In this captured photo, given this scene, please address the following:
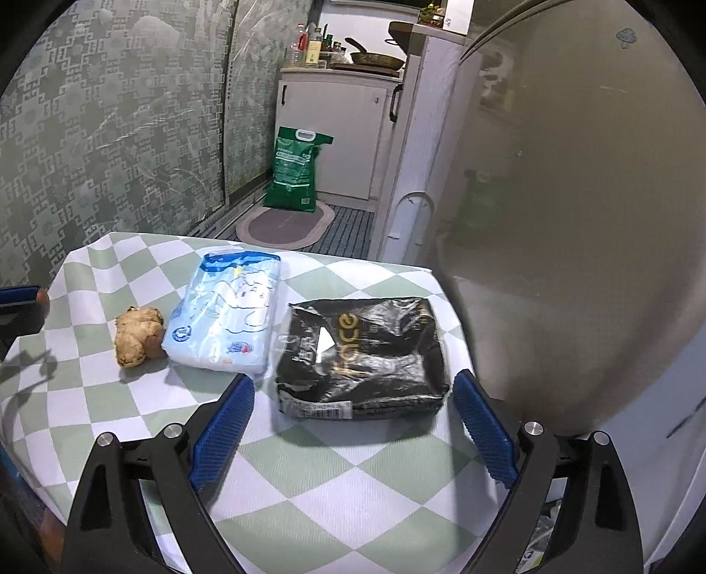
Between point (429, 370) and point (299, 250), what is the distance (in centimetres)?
98.6

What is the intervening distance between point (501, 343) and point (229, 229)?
1.14 meters

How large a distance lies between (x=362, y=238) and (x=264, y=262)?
106.2cm

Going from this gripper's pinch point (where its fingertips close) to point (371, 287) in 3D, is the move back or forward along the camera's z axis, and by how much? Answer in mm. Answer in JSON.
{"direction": "forward", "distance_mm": 48}

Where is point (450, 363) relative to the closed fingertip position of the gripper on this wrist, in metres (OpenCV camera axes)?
(0.049, -0.003, 0.001)

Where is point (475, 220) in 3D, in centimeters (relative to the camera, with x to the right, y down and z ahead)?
(8.7, -5.5, 17.2)

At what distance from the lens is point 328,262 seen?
0.19 m

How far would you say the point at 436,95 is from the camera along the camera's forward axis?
1.094ft

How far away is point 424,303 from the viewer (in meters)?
0.13

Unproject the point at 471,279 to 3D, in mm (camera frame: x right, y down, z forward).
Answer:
(78, -12, 166)

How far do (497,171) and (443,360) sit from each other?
12.4 cm

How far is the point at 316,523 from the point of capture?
0.229 ft

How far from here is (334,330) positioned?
122 millimetres

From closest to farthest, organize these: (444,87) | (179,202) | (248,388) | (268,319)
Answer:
(248,388) < (268,319) < (444,87) < (179,202)

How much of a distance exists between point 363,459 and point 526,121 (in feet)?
0.61

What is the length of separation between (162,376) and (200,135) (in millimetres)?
900

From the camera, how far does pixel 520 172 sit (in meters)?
0.11

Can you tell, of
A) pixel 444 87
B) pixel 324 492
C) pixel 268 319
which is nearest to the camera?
pixel 324 492

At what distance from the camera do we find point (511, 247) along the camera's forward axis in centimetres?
12.1

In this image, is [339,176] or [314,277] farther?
[339,176]

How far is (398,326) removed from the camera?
0.12 meters

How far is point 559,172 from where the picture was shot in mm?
80

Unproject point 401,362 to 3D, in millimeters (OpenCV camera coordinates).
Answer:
(20, 27, 109)

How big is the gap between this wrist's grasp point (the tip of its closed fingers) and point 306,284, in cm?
7.0

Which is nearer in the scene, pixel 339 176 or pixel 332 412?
pixel 332 412

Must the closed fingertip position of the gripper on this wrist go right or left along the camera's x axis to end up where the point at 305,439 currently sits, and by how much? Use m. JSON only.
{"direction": "left", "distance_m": 0.021}

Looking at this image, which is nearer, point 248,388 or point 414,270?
point 248,388
